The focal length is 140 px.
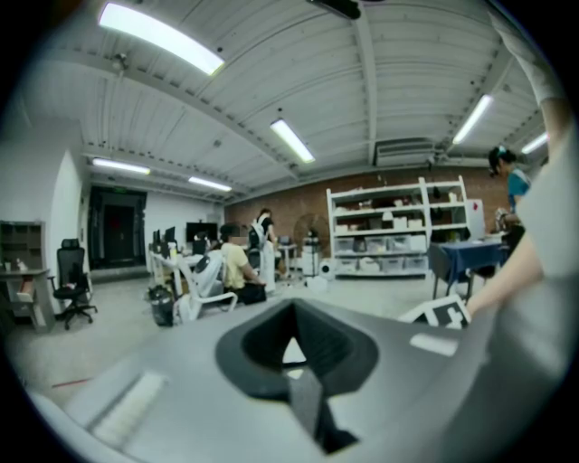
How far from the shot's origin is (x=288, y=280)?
2.860 meters

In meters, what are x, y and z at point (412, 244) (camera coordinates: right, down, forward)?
(2.310, 0.255, 2.039)

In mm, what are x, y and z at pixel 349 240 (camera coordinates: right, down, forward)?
(1221, 185, 2652)

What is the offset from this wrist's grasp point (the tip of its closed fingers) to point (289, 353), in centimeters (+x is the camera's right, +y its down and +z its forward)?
(-0.9, 98.6, 81.5)

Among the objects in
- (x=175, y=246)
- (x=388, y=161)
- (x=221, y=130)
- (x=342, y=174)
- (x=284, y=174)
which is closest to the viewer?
(x=175, y=246)

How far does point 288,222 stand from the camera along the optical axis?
4.003 meters

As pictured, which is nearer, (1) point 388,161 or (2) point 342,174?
(1) point 388,161

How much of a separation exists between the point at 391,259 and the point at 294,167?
121.77 inches

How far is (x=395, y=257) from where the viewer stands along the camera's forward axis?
226.7cm

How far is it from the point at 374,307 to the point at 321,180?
3.187 m

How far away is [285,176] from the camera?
13.046ft

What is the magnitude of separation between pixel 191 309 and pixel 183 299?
0.412 meters

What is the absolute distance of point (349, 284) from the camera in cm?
240.2

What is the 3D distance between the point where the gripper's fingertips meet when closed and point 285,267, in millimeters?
3362

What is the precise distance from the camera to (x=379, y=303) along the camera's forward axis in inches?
61.09

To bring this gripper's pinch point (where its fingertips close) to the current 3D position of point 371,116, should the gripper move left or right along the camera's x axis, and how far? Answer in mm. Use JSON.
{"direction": "right", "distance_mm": 1173}

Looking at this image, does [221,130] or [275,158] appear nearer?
[221,130]

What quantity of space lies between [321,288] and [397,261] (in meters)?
1.574

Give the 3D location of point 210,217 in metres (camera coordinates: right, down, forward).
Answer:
(-3.096, -0.531, 4.829)

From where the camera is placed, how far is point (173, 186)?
3431mm

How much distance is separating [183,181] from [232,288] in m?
3.944

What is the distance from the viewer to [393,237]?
7.403 feet

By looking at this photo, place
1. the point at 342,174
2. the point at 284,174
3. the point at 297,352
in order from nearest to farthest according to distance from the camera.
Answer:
the point at 297,352 < the point at 342,174 < the point at 284,174

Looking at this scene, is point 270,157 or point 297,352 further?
point 270,157

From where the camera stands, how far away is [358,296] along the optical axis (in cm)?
187.6

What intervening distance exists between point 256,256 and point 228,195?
361.2cm

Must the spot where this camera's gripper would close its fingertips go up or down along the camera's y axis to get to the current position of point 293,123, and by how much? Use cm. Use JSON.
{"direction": "up", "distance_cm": 184.8}
